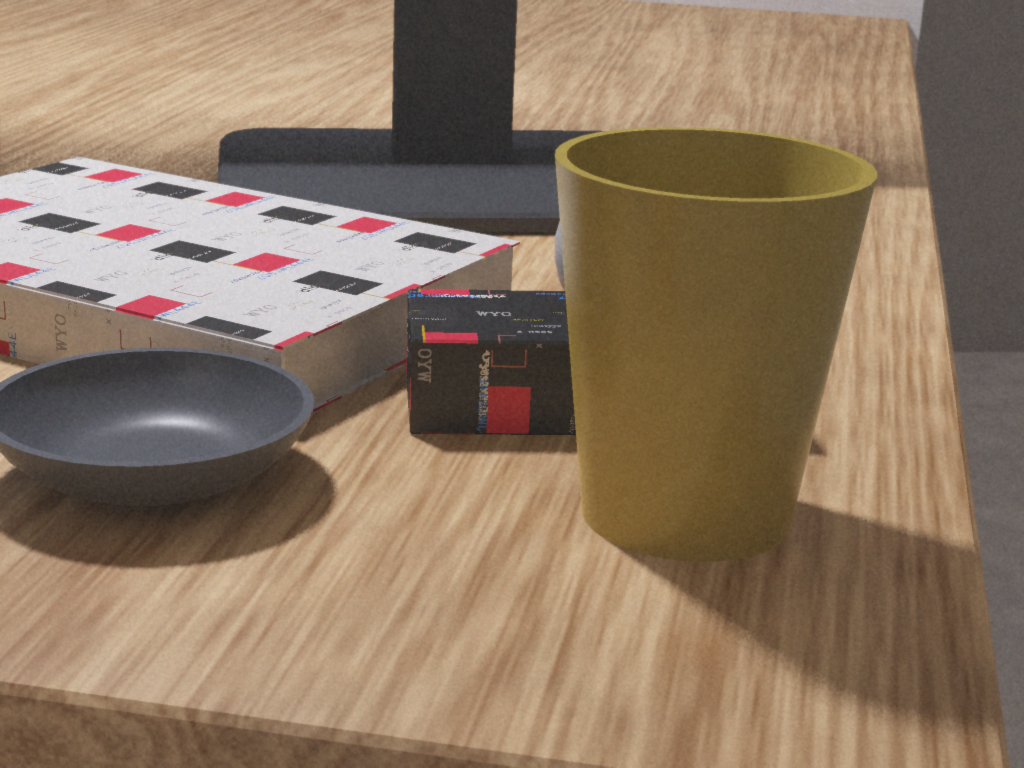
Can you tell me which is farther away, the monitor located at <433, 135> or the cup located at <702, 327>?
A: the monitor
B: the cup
A
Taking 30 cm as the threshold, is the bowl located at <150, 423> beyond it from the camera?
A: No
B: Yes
B
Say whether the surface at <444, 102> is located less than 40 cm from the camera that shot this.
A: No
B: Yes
A
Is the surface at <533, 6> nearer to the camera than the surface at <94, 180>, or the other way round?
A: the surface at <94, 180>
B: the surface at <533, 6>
A
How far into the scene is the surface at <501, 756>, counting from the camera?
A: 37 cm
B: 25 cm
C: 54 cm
A
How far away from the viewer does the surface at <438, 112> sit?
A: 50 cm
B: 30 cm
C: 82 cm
C
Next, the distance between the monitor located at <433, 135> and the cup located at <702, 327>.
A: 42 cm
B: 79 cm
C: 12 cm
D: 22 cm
A
